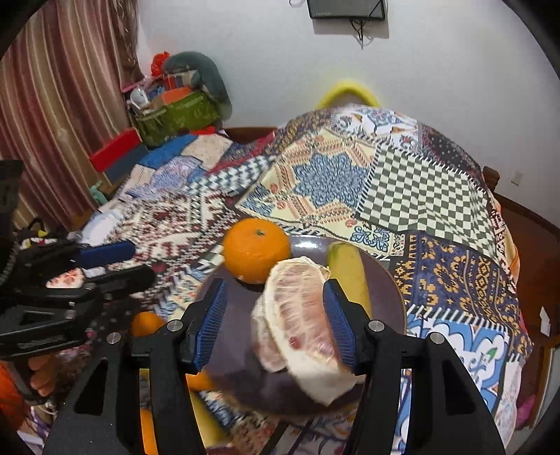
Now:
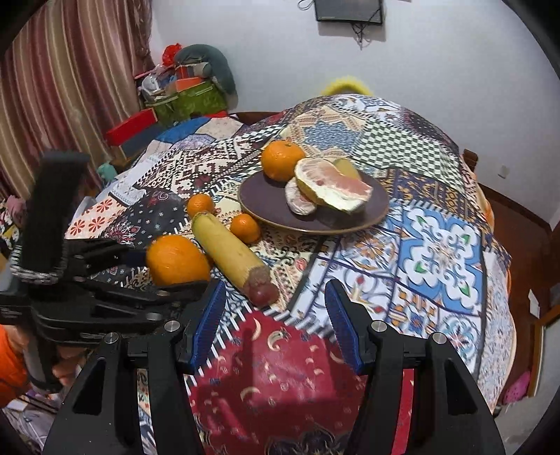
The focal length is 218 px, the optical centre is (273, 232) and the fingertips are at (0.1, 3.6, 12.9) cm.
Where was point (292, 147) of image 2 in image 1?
[267, 236]
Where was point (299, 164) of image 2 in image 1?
[273, 278]
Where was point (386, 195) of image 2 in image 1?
[403, 304]
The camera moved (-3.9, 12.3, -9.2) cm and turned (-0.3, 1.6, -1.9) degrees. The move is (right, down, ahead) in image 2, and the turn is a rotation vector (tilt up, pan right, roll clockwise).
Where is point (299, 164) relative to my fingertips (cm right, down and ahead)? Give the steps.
Match in image 1: (273, 278)
Lens distortion: small
With the camera's turn undone = (273, 278) rotated by (0.3, -1.6, 1.9) degrees = (265, 277)
Shift in y = 277 - 164 = 113 px
Pixels from centre = 277 - 232 = 45 px
Depth = (focal length * move down - pixels from centre * move ahead) / shift = (218 * 12.3 - 45 * (-9.2)) / 113 = (2681.4 - (-414)) / 113 = 3095.4 / 113 = 27.4 cm
Right of the camera ≈ 3.4 cm
Down from the camera ≈ -8.8 cm
From the fingertips = (right, down, depth) - fingertips = (3.4, -8.8, 27.4) - (0.1, 3.6, 12.9) = (3.3, -12.4, 14.5) cm
Between the fingers? no
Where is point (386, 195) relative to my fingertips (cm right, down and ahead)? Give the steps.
Match in image 1: (403, 304)
Lens distortion: too large to triangulate
Estimated depth ≈ 24.5 cm
Right of the camera ≈ 14.3 cm
Down from the camera ≈ -4.6 cm
From the fingertips = (right, down, depth) - fingertips = (14.3, -4.6, 24.5) - (0.1, 3.6, 12.9) = (14.2, -8.2, 11.6) cm
Between the fingers? no
